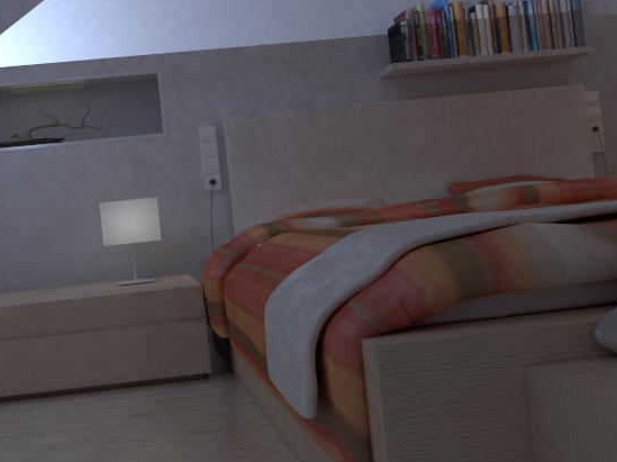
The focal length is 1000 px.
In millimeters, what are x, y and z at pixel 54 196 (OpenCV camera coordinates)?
(-1114, -151, 4296)

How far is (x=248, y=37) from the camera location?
14.6 ft

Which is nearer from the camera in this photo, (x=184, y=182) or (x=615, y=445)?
(x=615, y=445)

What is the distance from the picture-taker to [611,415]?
123 centimetres

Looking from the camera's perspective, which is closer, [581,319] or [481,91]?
[581,319]

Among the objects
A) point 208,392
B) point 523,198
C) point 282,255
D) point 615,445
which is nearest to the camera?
point 615,445

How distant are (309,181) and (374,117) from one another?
410 millimetres

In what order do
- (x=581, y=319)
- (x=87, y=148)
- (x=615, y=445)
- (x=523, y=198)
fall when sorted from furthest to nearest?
(x=87, y=148) > (x=523, y=198) > (x=581, y=319) > (x=615, y=445)

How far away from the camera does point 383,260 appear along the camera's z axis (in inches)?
65.3

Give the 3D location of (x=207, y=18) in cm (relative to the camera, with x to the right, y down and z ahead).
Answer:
(-45, -95, 441)

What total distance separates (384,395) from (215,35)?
10.6 feet

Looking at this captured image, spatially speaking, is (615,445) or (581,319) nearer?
(615,445)

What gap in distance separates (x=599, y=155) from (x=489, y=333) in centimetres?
349

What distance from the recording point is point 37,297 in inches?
144

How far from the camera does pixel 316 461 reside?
2034 millimetres

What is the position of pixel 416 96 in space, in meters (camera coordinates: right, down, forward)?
(0.49, -0.62, 4.60)

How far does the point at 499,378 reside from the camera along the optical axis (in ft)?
4.84

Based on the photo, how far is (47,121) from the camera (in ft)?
15.0

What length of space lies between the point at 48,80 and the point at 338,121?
130 centimetres

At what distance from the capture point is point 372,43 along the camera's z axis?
4556 millimetres

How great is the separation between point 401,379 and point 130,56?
3201mm

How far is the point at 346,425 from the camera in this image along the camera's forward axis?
5.06 feet

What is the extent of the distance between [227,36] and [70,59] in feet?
2.33
